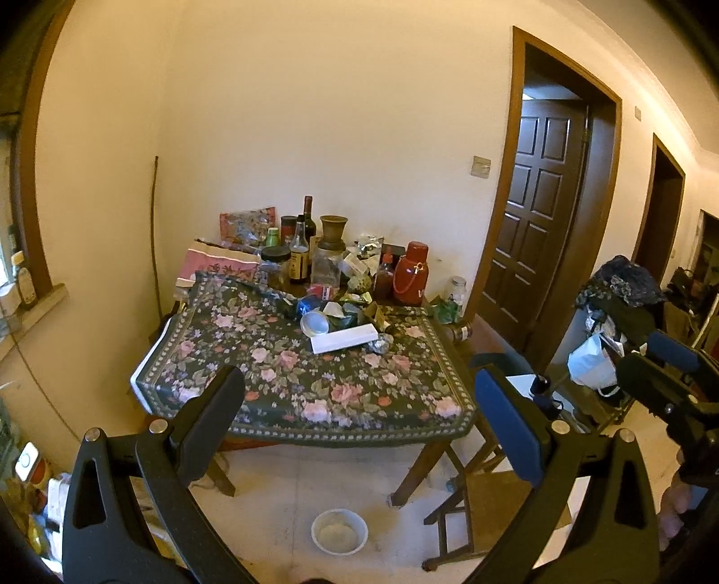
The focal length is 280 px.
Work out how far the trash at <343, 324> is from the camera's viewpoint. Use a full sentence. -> The estimated depth of the trash at <343, 324> from the camera is 67.2 centimetres.
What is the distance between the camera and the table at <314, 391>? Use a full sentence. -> The camera is separated from the table at <314, 391> by 51.3 centimetres.
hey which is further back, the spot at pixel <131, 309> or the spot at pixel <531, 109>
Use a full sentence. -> In terms of distance to the camera, between the spot at pixel <131, 309> and the spot at pixel <531, 109> the larger belongs to the spot at pixel <531, 109>.
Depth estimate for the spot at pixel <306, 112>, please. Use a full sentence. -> Seen from the camera, the spot at pixel <306, 112> lies at a depth of 86.1 centimetres.
